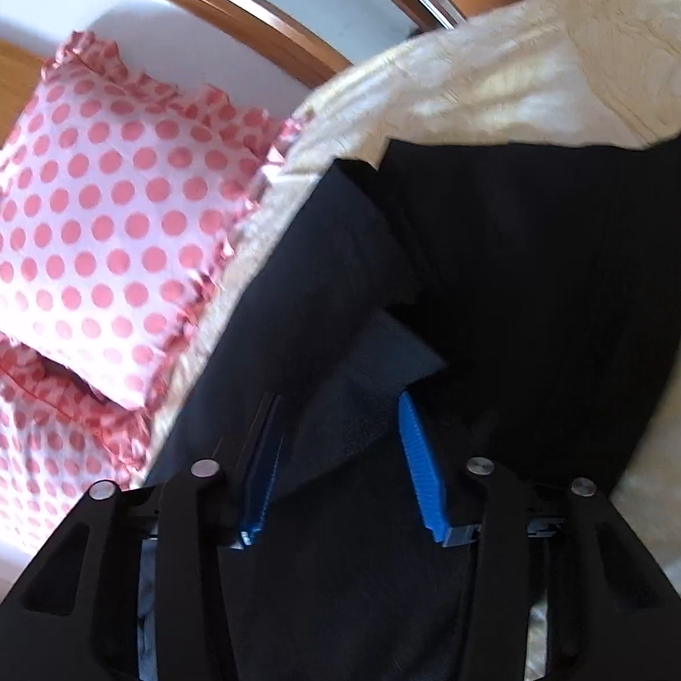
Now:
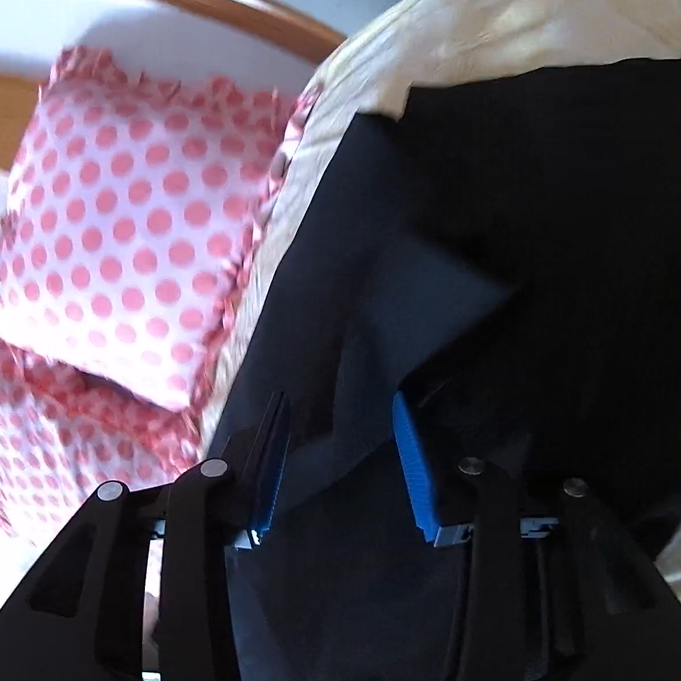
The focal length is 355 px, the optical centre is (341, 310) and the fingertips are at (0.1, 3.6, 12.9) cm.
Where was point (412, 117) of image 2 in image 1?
[387, 169]
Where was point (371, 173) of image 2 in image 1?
[340, 215]
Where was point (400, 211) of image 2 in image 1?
[361, 255]
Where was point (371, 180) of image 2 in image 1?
[339, 221]
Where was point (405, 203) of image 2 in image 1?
[367, 248]
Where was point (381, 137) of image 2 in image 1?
[354, 185]
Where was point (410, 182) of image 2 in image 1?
[374, 229]
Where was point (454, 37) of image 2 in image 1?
[440, 93]
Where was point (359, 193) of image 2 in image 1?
[327, 232]
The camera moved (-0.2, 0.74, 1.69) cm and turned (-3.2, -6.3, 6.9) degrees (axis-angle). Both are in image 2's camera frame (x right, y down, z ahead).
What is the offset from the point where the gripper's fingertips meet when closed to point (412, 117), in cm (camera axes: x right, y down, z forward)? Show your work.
Match in image 1: (387, 169)
Lens distortion: too large to triangulate
Depth by eye ~ 15.8 cm
Right of the camera ~ 3.6 cm
Down from the camera ~ -9.8 cm
Offset = (right, down, depth) - fingertips = (3.6, -9.8, 15.8) - (0.1, 3.6, 12.9) = (3.5, -13.4, 2.9) cm
Between the fingers? no
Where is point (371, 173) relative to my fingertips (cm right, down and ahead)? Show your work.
Match in image 1: (340, 215)
Lens distortion: too large to triangulate
Depth by eye ~ 15.1 cm
Right of the camera ~ 1.3 cm
Down from the camera ~ -6.1 cm
Offset = (right, down, depth) - fingertips = (1.3, -6.1, 15.1) - (0.1, 3.6, 12.9) = (1.2, -9.7, 2.2) cm
Between the fingers? no
